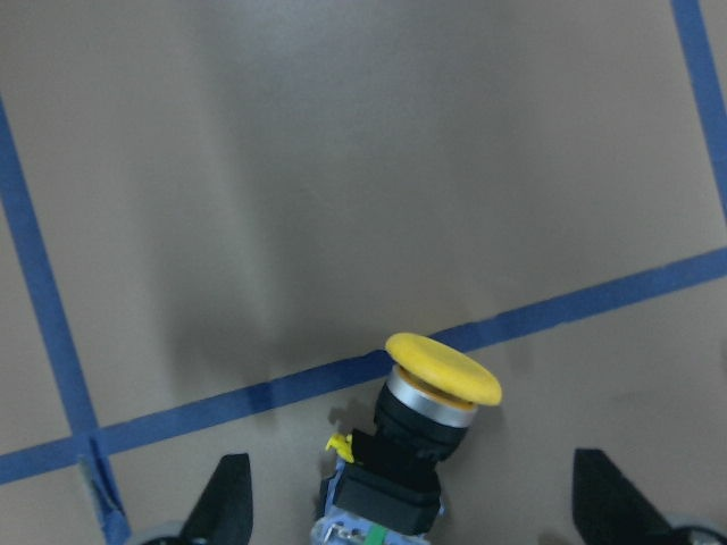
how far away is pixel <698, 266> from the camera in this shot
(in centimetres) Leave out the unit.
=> 18.6
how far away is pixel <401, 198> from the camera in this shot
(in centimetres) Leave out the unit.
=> 18.3
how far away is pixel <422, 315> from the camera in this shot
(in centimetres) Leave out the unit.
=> 18.5
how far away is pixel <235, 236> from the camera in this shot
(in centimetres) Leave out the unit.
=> 18.2
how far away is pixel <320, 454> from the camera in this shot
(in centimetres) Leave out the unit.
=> 18.6
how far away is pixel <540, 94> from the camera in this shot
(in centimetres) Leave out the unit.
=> 18.3
